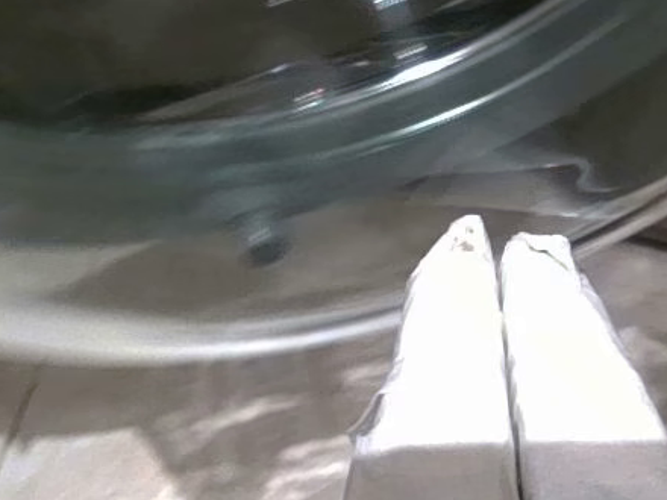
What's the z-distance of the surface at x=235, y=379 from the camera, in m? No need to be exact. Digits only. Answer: 0.77
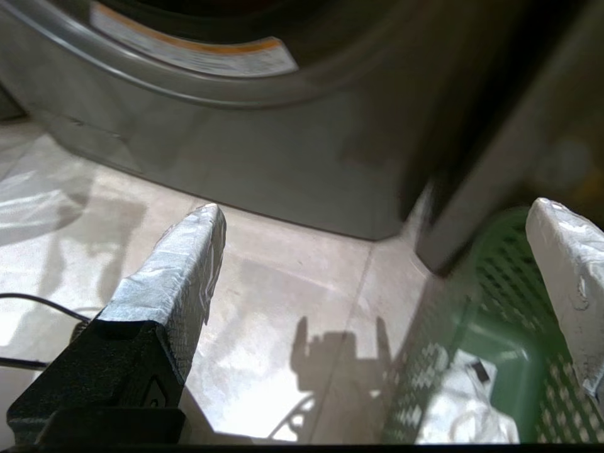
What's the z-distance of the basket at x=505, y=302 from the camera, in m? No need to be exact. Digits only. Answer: 0.59
